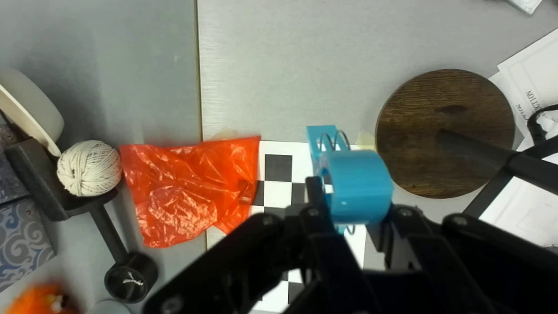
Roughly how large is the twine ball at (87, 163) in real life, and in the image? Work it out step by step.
Real size: about 7.6 cm
Edges: (86, 141), (90, 196)
Apparent size = sqrt((90 - 86)^2 + (196 - 141)^2) = 55 px
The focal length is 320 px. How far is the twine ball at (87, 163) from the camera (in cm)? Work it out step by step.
Distance from the camera = focal length * real size / apparent size = 320 * 7.6 / 55 = 44.2 cm
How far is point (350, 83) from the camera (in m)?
0.429
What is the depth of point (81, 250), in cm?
52.8
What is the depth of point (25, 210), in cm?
49.5
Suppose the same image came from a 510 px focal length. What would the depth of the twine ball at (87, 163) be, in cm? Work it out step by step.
Distance from the camera = focal length * real size / apparent size = 510 * 7.6 / 55 = 70.5 cm
